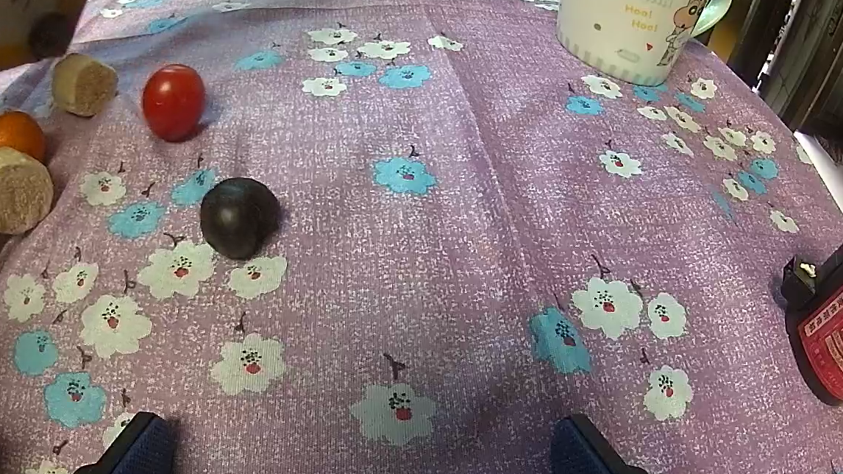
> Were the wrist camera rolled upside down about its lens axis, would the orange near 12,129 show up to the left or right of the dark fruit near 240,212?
Right
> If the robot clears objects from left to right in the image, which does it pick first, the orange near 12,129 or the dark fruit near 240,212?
The orange
